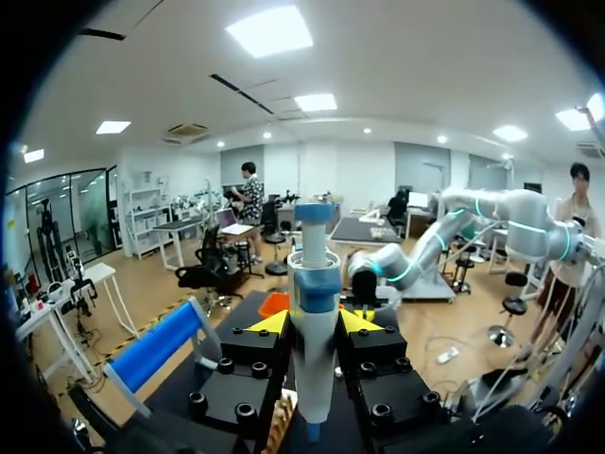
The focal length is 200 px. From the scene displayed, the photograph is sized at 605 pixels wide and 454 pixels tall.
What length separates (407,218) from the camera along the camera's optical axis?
4550 millimetres

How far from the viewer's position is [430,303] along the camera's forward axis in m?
1.996

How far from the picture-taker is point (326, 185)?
16.919 ft

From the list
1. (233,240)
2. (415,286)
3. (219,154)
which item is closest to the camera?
(233,240)

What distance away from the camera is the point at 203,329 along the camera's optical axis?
40.2cm

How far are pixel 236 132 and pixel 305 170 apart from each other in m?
2.178

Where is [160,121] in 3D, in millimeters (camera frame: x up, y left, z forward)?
(1996, 2633, 2269)

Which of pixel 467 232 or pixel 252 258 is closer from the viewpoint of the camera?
pixel 467 232

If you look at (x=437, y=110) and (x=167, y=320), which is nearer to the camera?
(x=167, y=320)

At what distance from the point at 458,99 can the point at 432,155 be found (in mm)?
3024

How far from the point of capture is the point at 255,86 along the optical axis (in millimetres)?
2006

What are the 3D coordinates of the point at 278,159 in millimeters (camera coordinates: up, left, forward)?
(2256, 997, 5472)

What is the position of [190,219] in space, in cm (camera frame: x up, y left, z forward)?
(30.7, 218.6, 311.0)

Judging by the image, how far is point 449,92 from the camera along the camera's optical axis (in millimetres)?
1649

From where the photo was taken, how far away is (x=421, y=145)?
177.07 inches

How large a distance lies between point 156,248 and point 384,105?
546.7 centimetres

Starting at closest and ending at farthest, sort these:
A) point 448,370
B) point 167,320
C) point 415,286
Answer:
point 167,320 → point 448,370 → point 415,286

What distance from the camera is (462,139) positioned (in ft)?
10.429

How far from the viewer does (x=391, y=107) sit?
2668mm

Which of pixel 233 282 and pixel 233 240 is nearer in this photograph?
pixel 233 240

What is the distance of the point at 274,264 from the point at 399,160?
4389mm

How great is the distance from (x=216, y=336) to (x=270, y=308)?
0.329 meters

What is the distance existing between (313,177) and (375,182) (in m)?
1.658
